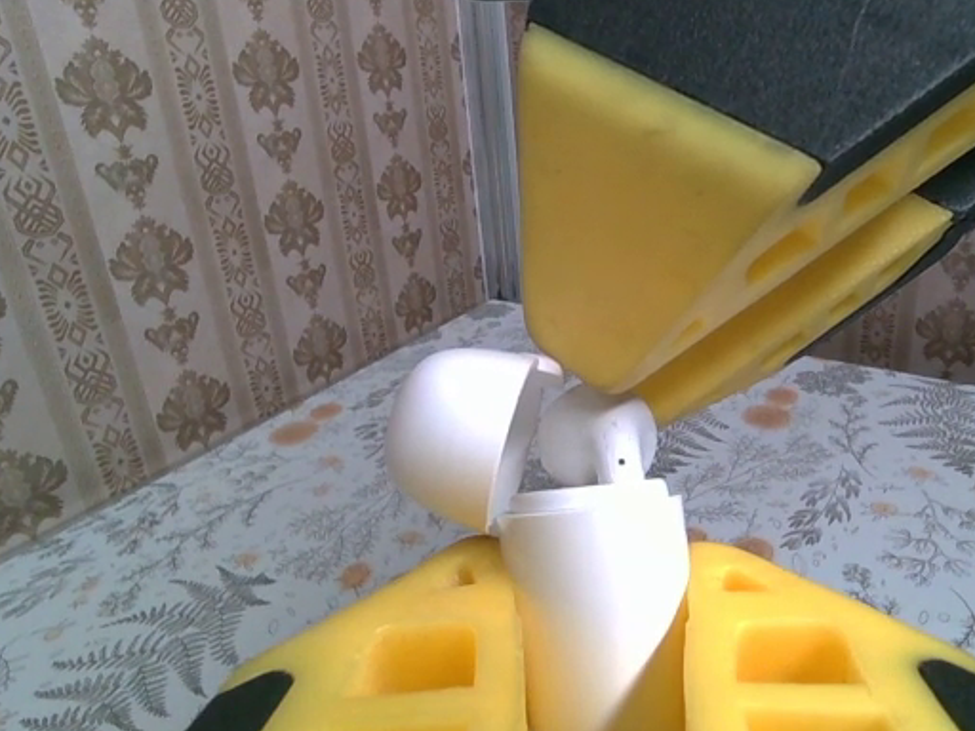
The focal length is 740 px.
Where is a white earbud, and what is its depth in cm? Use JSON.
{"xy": [595, 434], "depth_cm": 9.3}
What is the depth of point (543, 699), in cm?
7.9
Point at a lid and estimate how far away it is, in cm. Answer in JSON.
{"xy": [467, 406], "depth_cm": 8.9}
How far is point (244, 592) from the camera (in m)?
0.463
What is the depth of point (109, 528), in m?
0.530
